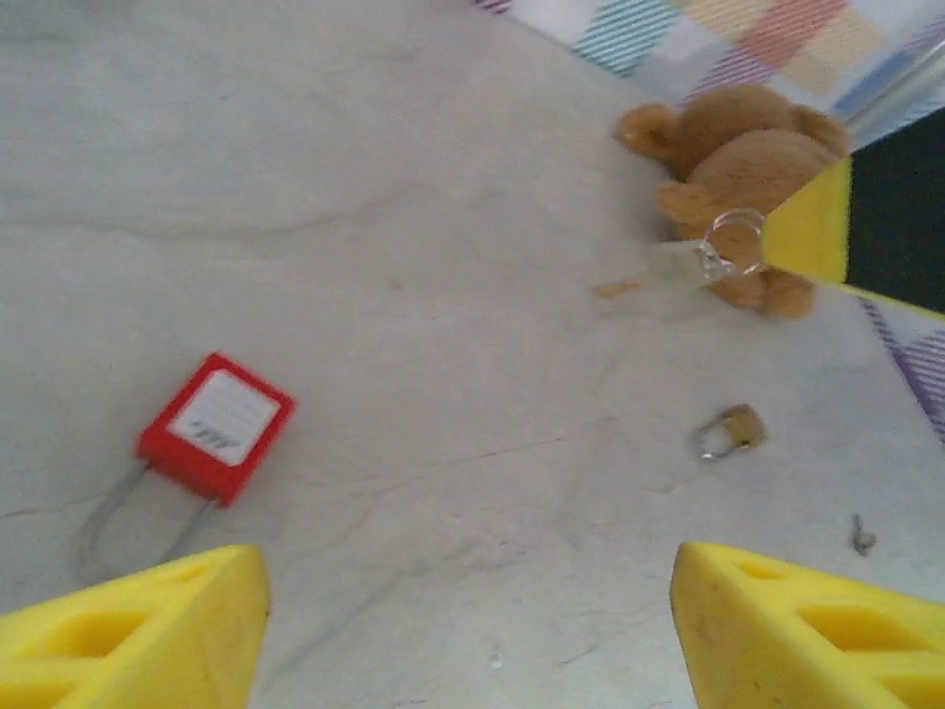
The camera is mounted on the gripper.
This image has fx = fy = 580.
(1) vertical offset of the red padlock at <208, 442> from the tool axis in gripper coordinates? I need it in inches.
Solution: 1.8 in down
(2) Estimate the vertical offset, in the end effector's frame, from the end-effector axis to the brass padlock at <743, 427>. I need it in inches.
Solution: 5.8 in down
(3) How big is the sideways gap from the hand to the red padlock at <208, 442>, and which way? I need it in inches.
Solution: 3.6 in left
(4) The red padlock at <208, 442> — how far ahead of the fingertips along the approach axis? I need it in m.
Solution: ~0.103 m
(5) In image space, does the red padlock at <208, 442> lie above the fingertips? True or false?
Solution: true
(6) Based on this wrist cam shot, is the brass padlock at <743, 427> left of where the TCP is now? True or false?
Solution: false
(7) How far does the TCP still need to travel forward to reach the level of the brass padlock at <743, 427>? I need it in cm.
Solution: ~26.9 cm
